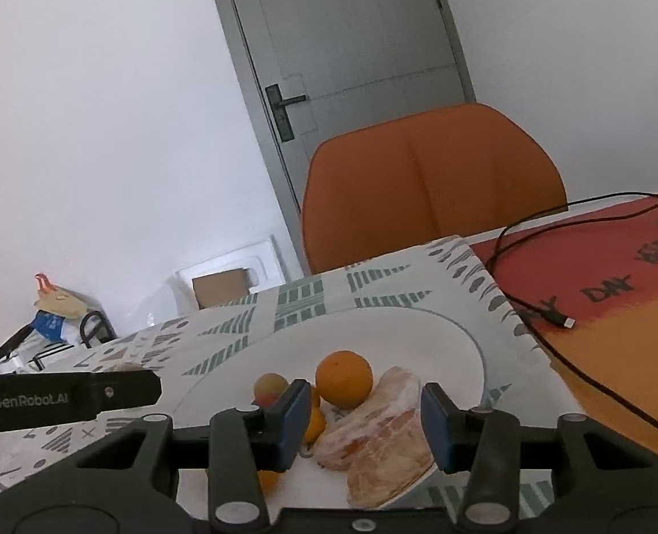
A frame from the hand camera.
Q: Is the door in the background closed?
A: Yes, it is closed.
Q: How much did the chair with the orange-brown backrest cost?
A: I can't tell the chair's price from this photo.
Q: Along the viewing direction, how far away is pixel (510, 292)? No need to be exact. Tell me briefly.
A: By my estimate, pixel (510, 292) is 37 centimetres from the camera.
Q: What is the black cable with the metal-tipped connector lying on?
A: The red and orange mat
